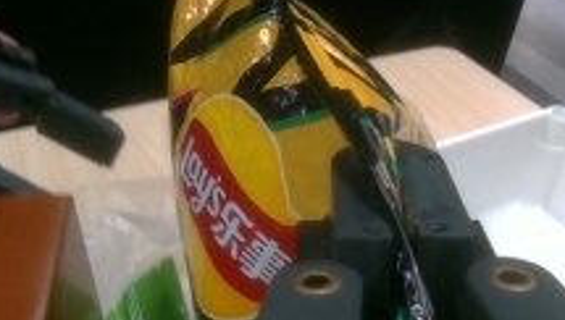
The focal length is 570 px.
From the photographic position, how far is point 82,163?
0.462m

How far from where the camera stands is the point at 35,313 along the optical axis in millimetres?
124

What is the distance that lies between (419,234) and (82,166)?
41.9 centimetres

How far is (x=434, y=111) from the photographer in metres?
0.539

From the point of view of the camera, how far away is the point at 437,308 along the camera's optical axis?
0.079 metres

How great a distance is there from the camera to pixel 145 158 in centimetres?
46.8

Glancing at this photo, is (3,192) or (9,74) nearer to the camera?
(3,192)

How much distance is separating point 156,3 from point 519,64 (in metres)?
1.294

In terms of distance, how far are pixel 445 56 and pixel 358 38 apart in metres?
0.903

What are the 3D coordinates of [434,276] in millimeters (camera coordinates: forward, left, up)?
(79, -21, -16)

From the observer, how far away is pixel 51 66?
48.92 inches

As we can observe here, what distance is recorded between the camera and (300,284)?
71mm

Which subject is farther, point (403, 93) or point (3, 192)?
point (403, 93)

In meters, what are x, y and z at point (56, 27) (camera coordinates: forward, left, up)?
(1.196, 0.457, 0.270)

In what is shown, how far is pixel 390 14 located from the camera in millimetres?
1500

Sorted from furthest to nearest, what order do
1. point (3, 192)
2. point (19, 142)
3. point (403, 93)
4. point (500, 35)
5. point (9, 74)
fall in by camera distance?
point (500, 35)
point (403, 93)
point (19, 142)
point (9, 74)
point (3, 192)

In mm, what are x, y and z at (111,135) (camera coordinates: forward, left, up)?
(292, 84, 12)

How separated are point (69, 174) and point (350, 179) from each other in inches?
15.56

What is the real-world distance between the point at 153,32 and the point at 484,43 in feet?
2.648

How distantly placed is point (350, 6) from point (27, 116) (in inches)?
49.10

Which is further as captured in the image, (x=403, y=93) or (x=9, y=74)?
(x=403, y=93)

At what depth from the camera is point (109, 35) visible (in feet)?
4.100

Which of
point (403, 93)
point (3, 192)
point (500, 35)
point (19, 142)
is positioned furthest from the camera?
point (500, 35)
